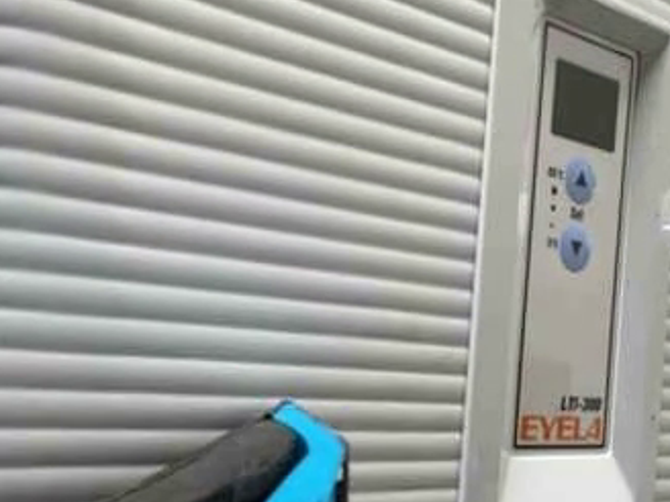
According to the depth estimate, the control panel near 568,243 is 25 centimetres from the camera.
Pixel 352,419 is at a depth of 20 centimetres.
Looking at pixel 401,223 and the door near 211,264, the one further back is pixel 401,223.
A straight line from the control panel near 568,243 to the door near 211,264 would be 11 centimetres long.
